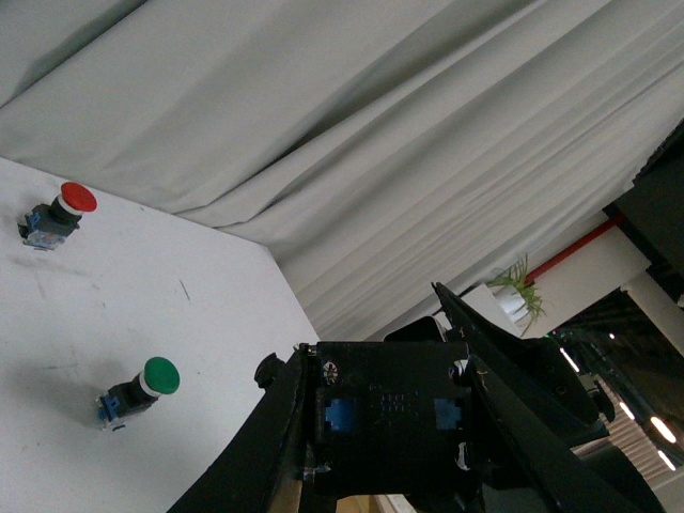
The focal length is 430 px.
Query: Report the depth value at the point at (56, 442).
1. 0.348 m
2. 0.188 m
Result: 1
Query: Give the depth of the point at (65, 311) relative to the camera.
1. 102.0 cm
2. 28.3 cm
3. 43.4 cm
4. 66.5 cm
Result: 3
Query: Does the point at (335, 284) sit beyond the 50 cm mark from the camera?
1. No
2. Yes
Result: 2
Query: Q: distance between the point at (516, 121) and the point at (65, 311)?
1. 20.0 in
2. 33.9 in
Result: 2
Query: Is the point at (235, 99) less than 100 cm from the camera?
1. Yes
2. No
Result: 1
